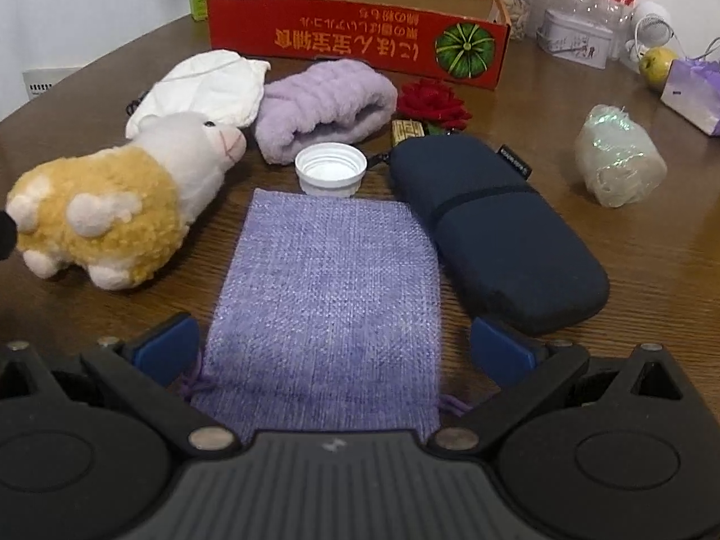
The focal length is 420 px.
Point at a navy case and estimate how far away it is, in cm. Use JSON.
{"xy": [493, 228], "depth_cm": 17.6}
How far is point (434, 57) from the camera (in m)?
0.381
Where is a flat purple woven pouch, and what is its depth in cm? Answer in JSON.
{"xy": [330, 296], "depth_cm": 17.8}
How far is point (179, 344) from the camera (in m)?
0.110
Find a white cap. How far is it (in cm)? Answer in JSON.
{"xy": [330, 167], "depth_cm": 23.6}
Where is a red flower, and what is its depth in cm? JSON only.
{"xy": [434, 105], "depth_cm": 28.8}
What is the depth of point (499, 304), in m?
0.151
